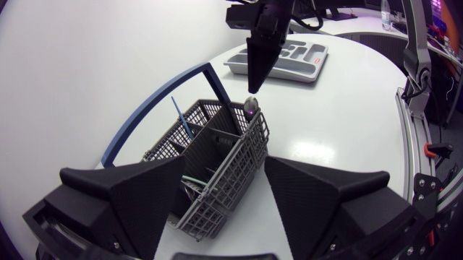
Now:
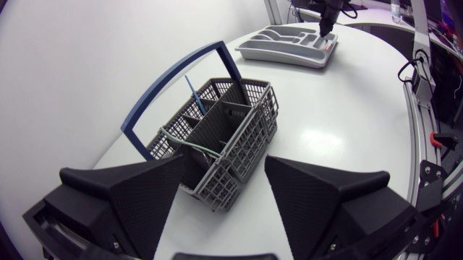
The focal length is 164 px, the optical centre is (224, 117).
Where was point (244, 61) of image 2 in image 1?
[233, 75]
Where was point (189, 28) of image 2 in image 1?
[178, 42]
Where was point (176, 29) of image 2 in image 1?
[165, 43]
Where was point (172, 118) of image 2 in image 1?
[157, 143]
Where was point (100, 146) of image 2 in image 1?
[89, 163]
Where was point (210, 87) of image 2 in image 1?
[198, 108]
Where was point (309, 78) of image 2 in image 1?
[299, 93]
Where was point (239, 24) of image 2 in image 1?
[228, 36]
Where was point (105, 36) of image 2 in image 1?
[92, 50]
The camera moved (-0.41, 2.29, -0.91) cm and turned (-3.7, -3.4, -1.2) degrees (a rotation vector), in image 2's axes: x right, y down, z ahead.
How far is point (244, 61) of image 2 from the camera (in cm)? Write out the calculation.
Same point in image 1: (233, 75)
Lens distortion: small
With the camera's turn undone = (233, 75) rotated by (3.7, 3.4, 1.2) degrees = (244, 64)
Disparity in y = 64 - 61 = 3 px, too small to triangulate
Depth ≈ 63.1 cm
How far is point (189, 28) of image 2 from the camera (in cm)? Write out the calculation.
Same point in image 1: (178, 42)
Lens distortion: too large to triangulate
Depth ≈ 73.2 cm
